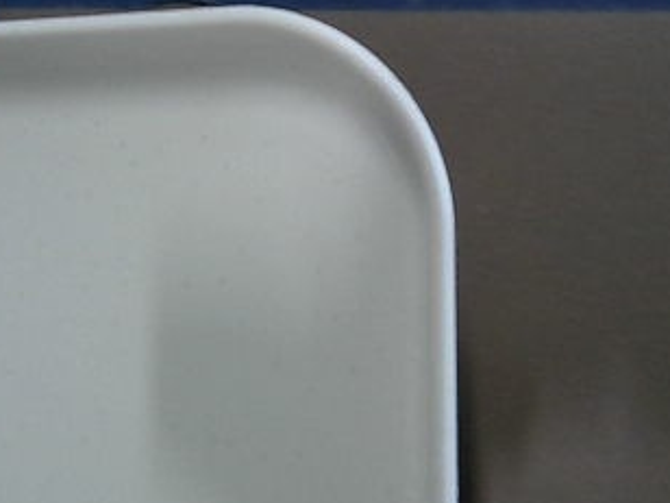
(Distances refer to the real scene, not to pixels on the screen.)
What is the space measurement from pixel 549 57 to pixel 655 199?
0.118 feet

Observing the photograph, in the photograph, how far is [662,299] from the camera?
0.656ft

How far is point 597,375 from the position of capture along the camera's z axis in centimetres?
20.5

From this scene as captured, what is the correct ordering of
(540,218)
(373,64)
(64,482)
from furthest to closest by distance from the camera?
(540,218)
(64,482)
(373,64)

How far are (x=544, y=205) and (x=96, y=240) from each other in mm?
89

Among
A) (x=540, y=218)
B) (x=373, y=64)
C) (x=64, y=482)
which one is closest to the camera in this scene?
(x=373, y=64)

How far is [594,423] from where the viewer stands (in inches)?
8.09

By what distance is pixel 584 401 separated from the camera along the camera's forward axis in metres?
0.206

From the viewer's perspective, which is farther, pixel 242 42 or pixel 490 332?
pixel 490 332

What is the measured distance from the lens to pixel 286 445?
6.89 inches

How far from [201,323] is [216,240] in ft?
0.048

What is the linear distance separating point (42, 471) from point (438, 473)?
2.84 inches

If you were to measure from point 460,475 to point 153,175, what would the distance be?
9.0 cm

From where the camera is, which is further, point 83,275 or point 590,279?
point 590,279

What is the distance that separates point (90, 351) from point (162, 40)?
0.188 ft

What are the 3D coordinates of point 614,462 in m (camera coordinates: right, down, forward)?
(0.056, 0.042, 0.205)

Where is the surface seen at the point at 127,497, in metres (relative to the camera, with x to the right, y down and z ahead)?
(-0.036, 0.043, 0.183)

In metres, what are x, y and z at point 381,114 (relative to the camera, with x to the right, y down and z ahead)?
(0.008, -0.023, 0.168)

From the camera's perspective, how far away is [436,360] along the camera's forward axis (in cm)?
16.7

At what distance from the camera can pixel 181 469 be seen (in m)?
0.180

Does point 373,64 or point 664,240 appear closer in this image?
point 373,64

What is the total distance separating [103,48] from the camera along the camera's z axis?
174mm

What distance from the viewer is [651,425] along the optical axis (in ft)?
0.663
